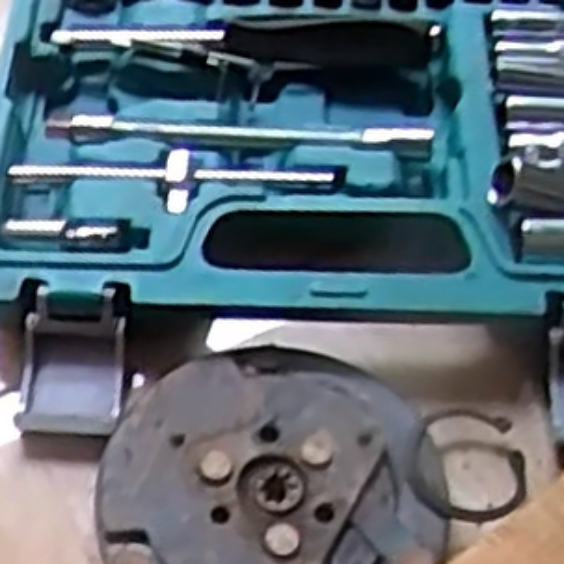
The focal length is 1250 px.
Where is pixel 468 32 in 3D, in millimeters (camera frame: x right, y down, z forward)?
(72, -97, 484)

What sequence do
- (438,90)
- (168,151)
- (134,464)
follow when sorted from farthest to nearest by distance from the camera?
(438,90), (168,151), (134,464)

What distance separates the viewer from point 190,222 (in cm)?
42.1

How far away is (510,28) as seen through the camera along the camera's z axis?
0.486 meters

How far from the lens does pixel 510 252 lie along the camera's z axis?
418 mm

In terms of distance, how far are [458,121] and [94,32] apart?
0.144 meters

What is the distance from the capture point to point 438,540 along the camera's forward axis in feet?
1.210

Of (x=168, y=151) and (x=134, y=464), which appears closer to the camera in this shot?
(x=134, y=464)

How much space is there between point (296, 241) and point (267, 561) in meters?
0.109

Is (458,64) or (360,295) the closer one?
(360,295)

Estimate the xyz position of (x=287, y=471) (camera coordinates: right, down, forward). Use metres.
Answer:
(0.001, 0.056, 0.377)

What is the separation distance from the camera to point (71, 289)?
0.401m

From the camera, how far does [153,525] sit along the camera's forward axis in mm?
367

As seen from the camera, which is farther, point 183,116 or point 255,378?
point 183,116

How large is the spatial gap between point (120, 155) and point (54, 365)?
0.268 feet

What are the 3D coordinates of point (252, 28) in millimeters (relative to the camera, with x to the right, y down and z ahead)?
(-11, -98, 478)

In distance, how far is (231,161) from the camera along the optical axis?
44.4 cm

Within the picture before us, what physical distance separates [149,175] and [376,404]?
0.113 metres

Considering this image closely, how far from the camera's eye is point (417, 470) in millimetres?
387

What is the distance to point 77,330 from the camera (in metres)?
0.404

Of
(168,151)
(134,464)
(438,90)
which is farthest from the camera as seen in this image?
(438,90)

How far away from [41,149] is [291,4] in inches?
4.70

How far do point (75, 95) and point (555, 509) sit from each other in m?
0.239
